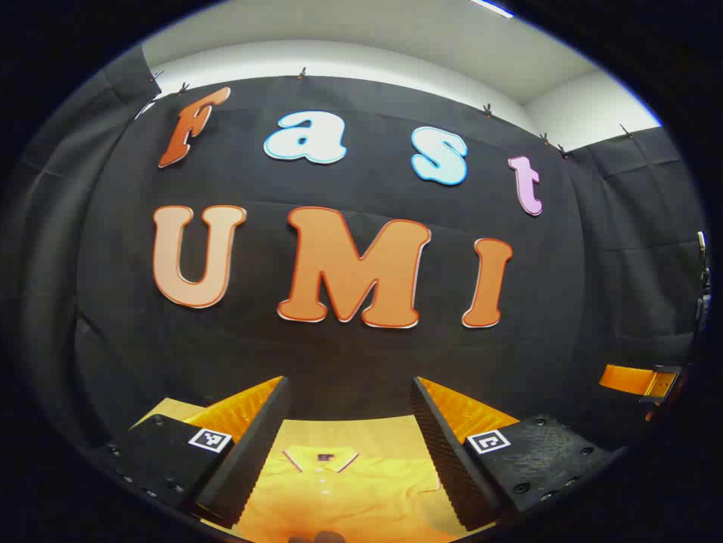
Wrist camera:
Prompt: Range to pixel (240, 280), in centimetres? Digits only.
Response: 58.0

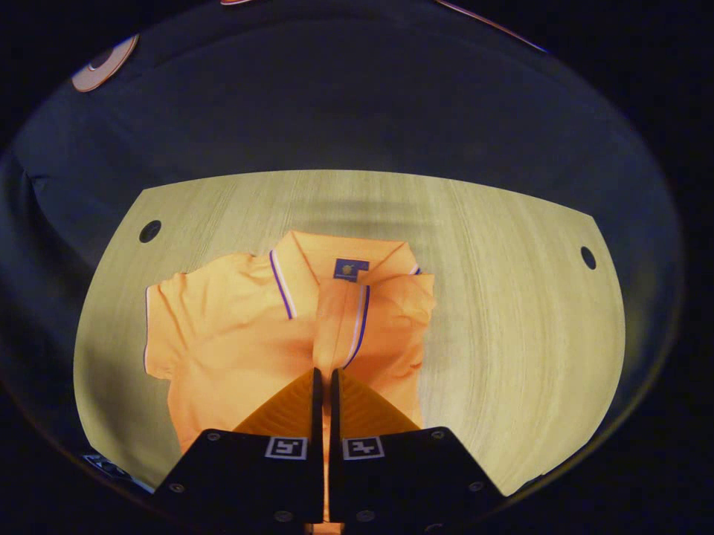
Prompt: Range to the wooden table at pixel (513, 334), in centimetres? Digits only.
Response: 24.7

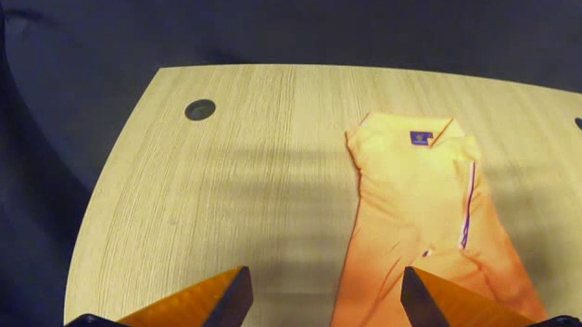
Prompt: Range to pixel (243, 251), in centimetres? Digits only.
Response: 35.8

